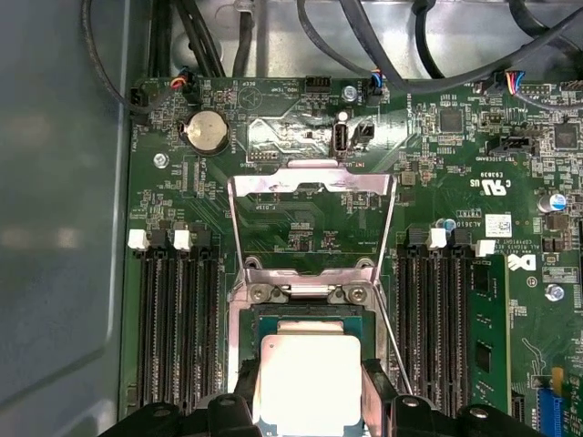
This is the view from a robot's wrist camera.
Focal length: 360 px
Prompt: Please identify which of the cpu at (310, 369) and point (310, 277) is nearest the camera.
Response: The cpu at (310, 369)

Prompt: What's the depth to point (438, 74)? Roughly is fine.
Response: 187 millimetres

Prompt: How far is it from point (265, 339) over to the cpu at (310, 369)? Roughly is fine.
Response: 22 millimetres

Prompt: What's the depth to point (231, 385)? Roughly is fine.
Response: 172 millimetres

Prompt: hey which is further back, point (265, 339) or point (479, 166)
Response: Point (479, 166)

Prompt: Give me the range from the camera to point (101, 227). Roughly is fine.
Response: 161 millimetres

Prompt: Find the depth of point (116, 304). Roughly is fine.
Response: 171 millimetres

